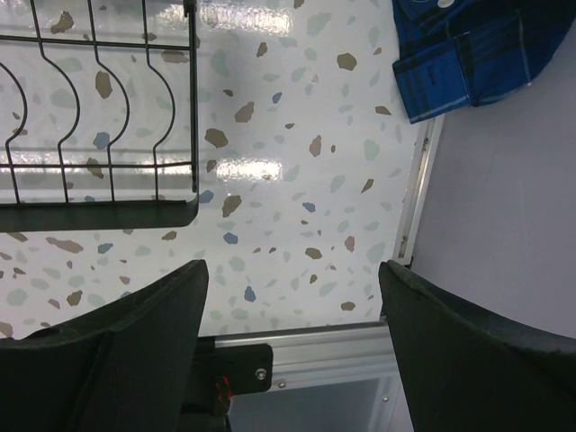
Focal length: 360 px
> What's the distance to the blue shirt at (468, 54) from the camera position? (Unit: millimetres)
It's 298 millimetres away.
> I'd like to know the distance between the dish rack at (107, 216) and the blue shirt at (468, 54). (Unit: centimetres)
I'd say 33.0 centimetres.
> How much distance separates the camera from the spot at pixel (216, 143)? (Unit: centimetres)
Estimated at 32.2 centimetres.
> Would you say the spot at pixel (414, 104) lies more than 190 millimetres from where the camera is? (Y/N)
Y
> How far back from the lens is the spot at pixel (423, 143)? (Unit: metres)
Looks like 0.379 metres.
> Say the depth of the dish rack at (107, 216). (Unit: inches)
It's roughly 11.2 inches from the lens.
